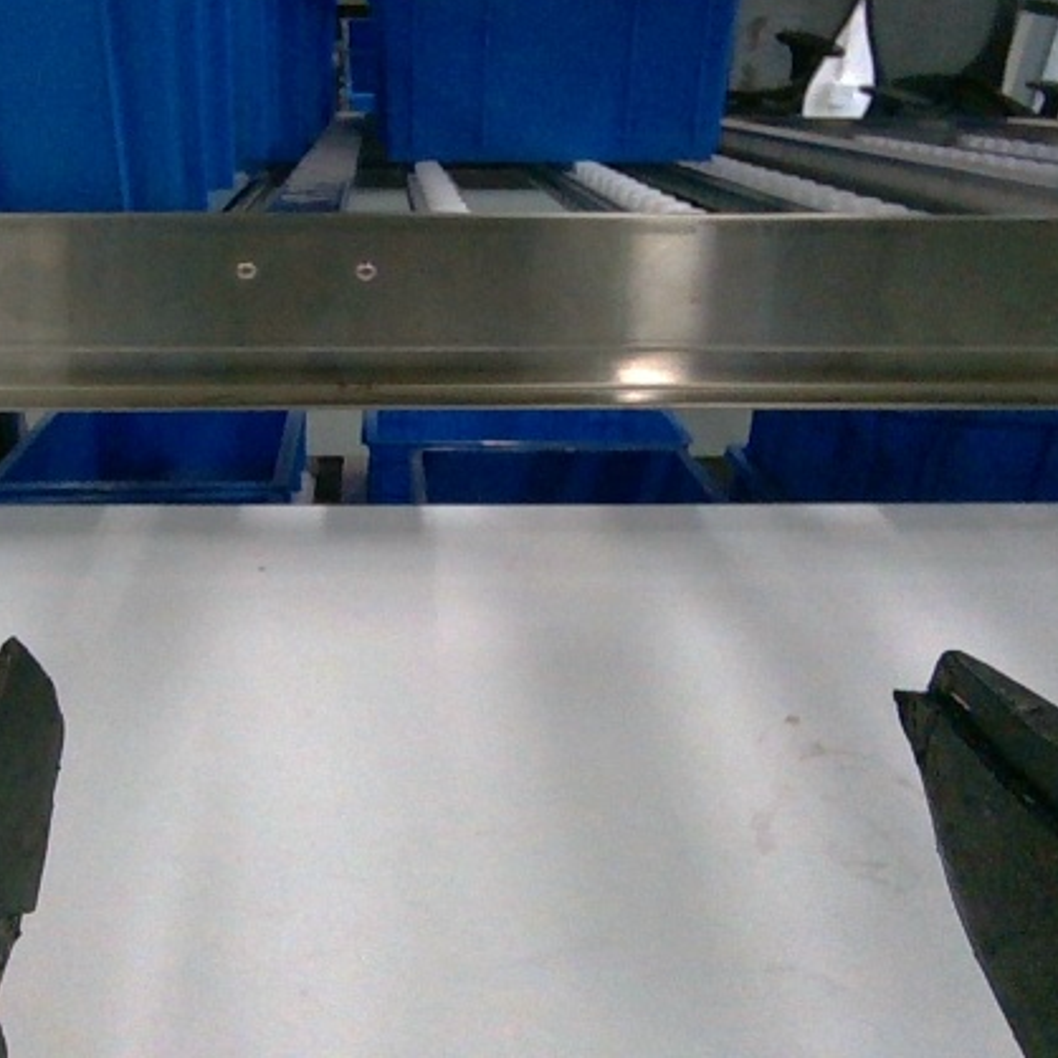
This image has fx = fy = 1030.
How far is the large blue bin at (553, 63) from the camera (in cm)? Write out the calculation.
Real size ≈ 31.9 cm
Opposite edges: (383, 63), (727, 63)
Apparent size = 727 − 383 = 344 px
Distance from the camera = focal length × real size ÷ apparent size = 1030 × 31.9 ÷ 344 = 95.5 cm
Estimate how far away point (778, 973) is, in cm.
34.6
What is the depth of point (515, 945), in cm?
35.4
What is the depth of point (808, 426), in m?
1.051
